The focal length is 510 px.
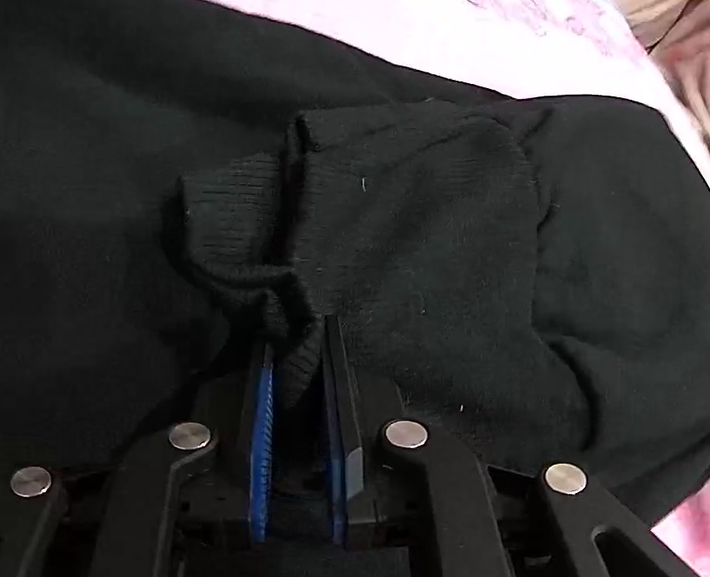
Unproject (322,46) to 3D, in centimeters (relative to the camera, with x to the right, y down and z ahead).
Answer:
(-1.0, -8.2, 16.1)

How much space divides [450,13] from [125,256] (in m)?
0.259

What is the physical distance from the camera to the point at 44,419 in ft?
0.315

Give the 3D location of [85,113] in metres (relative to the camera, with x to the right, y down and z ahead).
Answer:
(-0.075, -0.047, 0.123)

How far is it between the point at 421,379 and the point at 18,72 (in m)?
0.143

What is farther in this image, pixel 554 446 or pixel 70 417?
pixel 554 446

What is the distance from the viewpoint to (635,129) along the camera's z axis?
23.0cm

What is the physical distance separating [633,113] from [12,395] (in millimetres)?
291

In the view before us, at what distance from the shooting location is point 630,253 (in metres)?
0.196

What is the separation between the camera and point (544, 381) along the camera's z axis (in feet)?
0.530

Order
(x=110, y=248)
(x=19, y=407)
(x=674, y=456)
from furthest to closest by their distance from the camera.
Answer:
1. (x=674, y=456)
2. (x=110, y=248)
3. (x=19, y=407)

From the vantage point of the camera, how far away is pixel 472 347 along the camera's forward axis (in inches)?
5.82

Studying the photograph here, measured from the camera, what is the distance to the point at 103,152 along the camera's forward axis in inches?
4.83

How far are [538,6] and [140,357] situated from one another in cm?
42.4

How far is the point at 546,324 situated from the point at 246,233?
0.352 feet

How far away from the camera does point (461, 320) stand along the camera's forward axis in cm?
14.8

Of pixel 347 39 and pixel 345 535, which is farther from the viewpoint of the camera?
pixel 347 39

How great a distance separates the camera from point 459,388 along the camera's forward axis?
0.143 meters

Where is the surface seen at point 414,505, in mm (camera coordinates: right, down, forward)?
(10, 33, 73)

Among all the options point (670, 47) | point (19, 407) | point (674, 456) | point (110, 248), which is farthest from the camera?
point (670, 47)

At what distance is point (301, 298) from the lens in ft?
0.406

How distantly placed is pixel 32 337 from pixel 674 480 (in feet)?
0.794

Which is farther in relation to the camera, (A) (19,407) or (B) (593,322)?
(B) (593,322)
